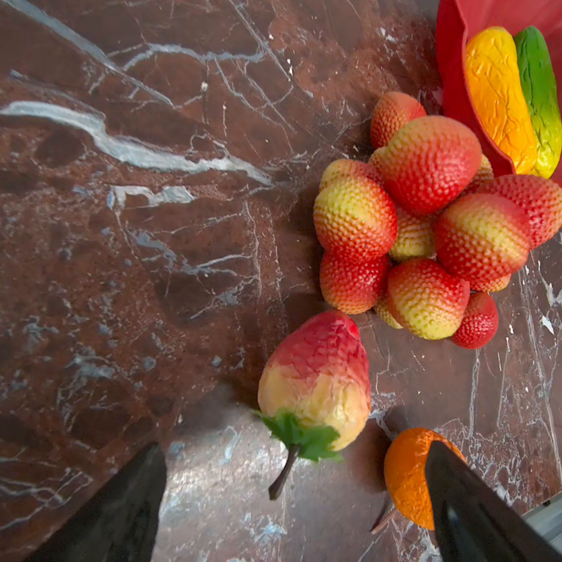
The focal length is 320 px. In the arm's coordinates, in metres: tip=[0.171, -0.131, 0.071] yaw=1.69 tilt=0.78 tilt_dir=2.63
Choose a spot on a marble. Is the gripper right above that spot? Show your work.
Marble: pixel (88, 151)
Spot straight below the gripper: (220, 411)
Gap right in the picture: about -0.061 m
Gap up in the picture: about 0.107 m
Picture right, in the arm's axes = (cos(yaw), sin(yaw)) = (cos(1.69), sin(1.69)) = (-0.119, 0.993)
Picture up, in the arm's axes = (-sin(yaw), cos(yaw)) = (-0.993, -0.119)
Move = gap right * picture right + gap up * picture up = -0.061 * (-0.119, 0.993) + 0.107 * (-0.993, -0.119) = (-0.099, -0.073) m
Target = tip + move = (0.171, -0.131) + (-0.099, -0.073) = (0.072, -0.204) m
Length of the move = sqrt((-0.099)^2 + (-0.073)^2) = 0.123 m
Lined up (within 0.02 m)? 0.123 >= 0.02, so no
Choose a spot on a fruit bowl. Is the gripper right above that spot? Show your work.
Fruit bowl: pixel (460, 18)
Spot straight below the gripper: (220, 411)
Gap right in the picture: about 0.136 m
Gap up in the picture: about 0.222 m
Picture right, in the arm's axes = (cos(yaw), sin(yaw)) = (cos(1.69), sin(1.69)) = (-0.119, 0.993)
Picture up, in the arm's axes = (-sin(yaw), cos(yaw)) = (-0.993, -0.119)
Move = gap right * picture right + gap up * picture up = 0.136 * (-0.119, 0.993) + 0.222 * (-0.993, -0.119) = (-0.237, 0.109) m
Target = tip + move = (0.171, -0.131) + (-0.237, 0.109) = (-0.066, -0.022) m
Length of the move = sqrt((-0.237)^2 + 0.109^2) = 0.261 m
Lined up (within 0.02 m)? 0.261 >= 0.02, so no
